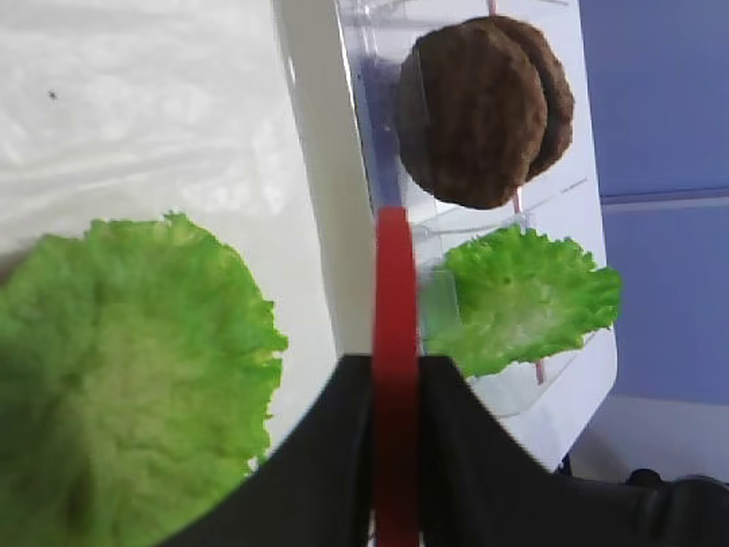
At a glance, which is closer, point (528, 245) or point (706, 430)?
point (528, 245)

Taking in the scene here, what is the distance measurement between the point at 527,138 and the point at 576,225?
1.051 ft

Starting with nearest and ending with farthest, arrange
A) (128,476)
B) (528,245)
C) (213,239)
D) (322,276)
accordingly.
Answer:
1. (128,476)
2. (213,239)
3. (322,276)
4. (528,245)

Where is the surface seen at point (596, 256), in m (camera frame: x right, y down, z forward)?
(0.227, -0.016, 0.637)

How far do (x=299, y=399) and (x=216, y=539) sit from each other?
0.757 feet

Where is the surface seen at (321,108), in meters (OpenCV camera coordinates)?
(-0.019, -0.074, 0.293)

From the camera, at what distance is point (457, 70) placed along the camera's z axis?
0.312 metres

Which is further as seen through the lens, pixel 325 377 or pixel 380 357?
pixel 325 377

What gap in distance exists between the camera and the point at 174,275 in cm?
21.8

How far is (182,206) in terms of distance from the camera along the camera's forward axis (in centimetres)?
24.5

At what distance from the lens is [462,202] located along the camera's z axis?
0.328m

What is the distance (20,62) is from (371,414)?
167mm

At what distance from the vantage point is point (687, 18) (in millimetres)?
840

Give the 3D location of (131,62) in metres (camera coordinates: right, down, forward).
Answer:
(-0.080, -0.073, 0.230)

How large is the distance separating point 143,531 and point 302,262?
0.413 feet

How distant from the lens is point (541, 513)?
6.8cm

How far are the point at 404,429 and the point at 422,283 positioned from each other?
257mm

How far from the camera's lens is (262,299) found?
0.808 ft

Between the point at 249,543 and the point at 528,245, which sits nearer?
the point at 249,543

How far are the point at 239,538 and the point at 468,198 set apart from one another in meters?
0.273

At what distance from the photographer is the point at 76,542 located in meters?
0.191

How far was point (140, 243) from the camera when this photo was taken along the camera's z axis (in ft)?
0.680

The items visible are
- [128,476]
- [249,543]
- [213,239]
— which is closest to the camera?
[249,543]
